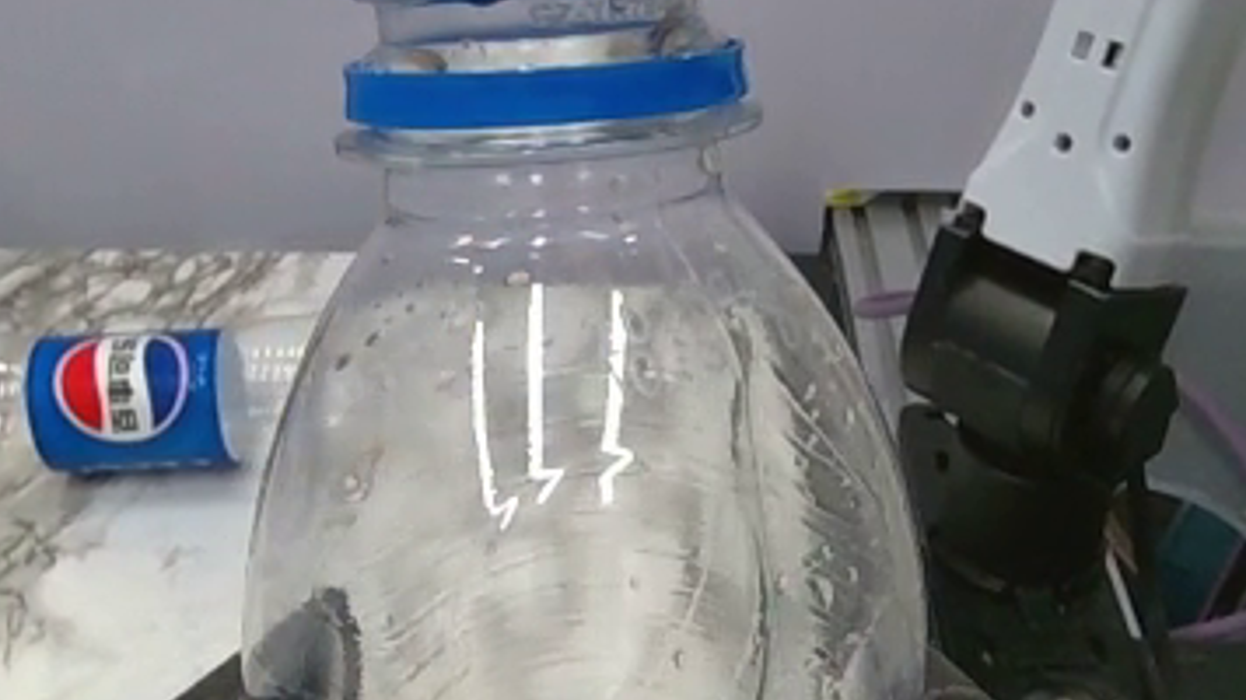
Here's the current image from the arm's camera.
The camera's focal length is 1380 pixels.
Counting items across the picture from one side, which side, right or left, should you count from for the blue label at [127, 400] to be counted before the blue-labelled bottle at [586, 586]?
left

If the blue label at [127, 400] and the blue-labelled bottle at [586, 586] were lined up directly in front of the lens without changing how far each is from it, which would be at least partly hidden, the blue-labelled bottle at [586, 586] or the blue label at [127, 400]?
the blue label

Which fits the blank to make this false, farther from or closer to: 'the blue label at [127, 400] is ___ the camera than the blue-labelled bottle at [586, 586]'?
closer to

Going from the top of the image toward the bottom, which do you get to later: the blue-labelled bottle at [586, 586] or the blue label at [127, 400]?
the blue-labelled bottle

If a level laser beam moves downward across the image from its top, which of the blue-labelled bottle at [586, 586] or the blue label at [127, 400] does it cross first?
the blue label

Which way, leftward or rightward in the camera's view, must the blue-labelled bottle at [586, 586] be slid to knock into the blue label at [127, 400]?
leftward

